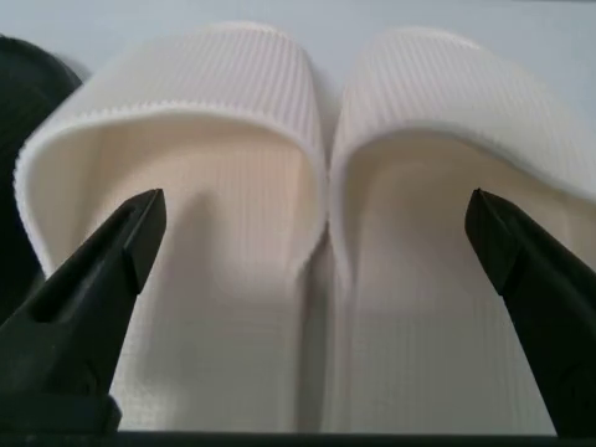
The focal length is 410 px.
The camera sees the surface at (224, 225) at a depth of 16.2 centimetres.
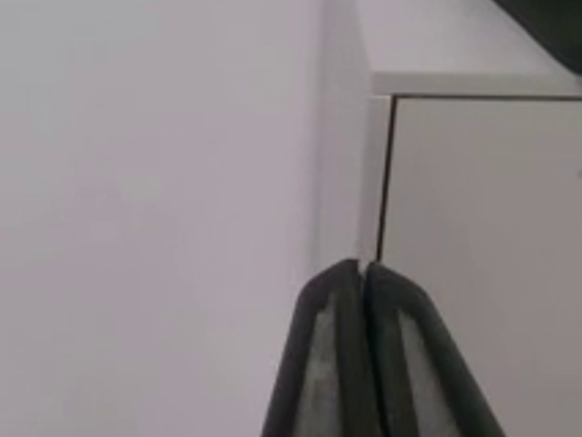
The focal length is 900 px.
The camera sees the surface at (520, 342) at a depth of 46.3 centimetres.
